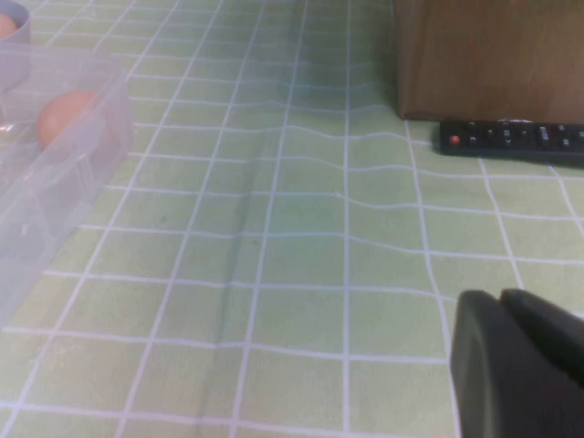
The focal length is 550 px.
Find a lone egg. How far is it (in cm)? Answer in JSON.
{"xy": [63, 115], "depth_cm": 34.9}
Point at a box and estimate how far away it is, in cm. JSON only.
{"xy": [46, 191], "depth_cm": 28.2}
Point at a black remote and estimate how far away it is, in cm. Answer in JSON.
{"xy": [510, 140], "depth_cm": 39.4}
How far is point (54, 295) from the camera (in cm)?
29.2
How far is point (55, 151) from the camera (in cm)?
28.1
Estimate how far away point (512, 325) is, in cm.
9.6
